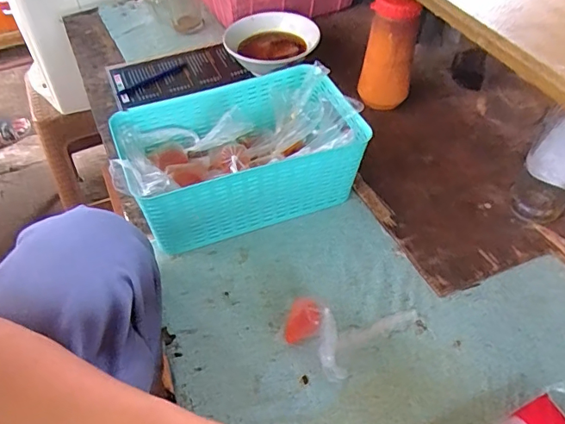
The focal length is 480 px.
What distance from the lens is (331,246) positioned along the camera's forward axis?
590 mm

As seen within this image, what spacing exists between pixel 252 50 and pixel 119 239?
589mm

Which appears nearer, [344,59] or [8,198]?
[344,59]

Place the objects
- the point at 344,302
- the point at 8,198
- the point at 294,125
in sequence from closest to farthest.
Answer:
the point at 344,302, the point at 294,125, the point at 8,198

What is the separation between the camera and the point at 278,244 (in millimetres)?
591

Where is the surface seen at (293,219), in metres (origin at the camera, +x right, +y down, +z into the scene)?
(0.013, 0.009, 0.618)

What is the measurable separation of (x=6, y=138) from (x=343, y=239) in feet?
5.811

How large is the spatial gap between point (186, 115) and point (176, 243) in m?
0.173

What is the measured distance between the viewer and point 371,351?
0.494 metres

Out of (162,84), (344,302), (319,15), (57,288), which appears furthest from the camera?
(319,15)

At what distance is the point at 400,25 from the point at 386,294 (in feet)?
1.226

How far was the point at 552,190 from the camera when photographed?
62.1 centimetres

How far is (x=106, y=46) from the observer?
2.946 feet

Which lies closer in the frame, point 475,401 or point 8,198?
point 475,401

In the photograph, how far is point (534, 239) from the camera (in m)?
0.582

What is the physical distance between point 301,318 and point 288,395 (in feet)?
0.243

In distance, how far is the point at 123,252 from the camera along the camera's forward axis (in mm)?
365

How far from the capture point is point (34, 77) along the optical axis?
4.134ft

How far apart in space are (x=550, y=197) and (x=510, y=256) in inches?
4.27

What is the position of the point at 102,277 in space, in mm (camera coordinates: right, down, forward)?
(-135, 49, 354)

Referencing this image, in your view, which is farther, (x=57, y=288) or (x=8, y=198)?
(x=8, y=198)

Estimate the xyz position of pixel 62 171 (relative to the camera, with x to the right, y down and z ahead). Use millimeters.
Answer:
(-682, -127, 1457)

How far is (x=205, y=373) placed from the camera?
0.484 metres
